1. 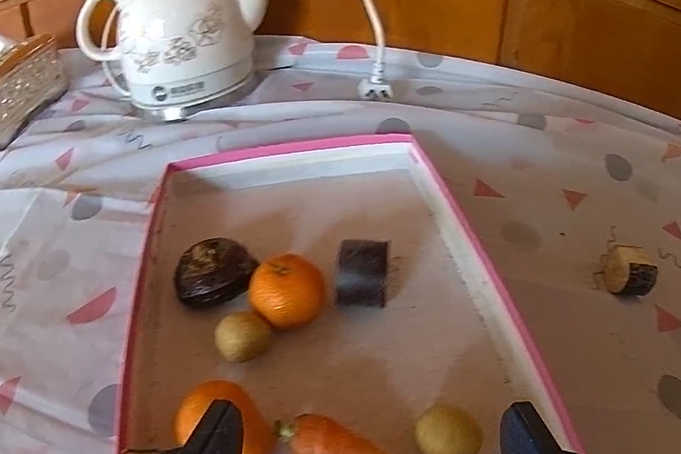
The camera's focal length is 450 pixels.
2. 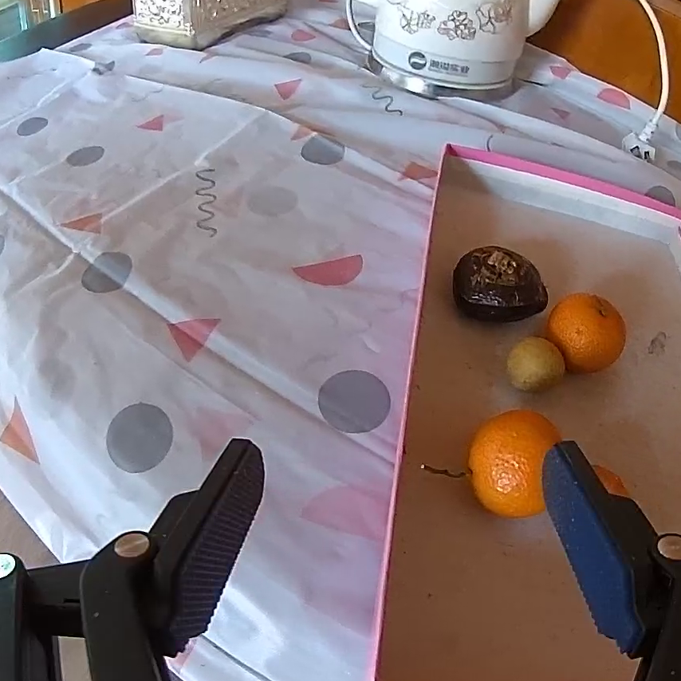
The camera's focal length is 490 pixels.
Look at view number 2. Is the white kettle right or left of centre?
Right

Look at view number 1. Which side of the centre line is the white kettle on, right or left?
Left

